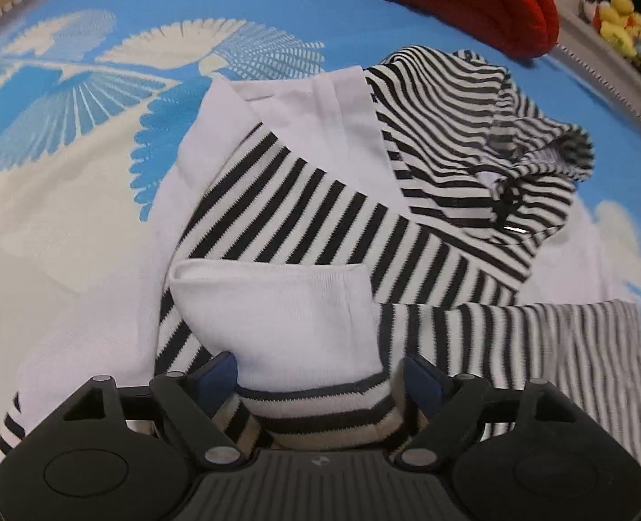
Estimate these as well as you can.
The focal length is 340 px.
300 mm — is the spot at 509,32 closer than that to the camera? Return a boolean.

False

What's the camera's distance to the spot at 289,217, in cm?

It's 19.9 cm away.

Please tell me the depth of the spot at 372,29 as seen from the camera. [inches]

It's about 14.9 in away.

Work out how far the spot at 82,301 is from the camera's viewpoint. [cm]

Estimated at 15.9 cm.

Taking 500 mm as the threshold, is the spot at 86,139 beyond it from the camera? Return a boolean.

False

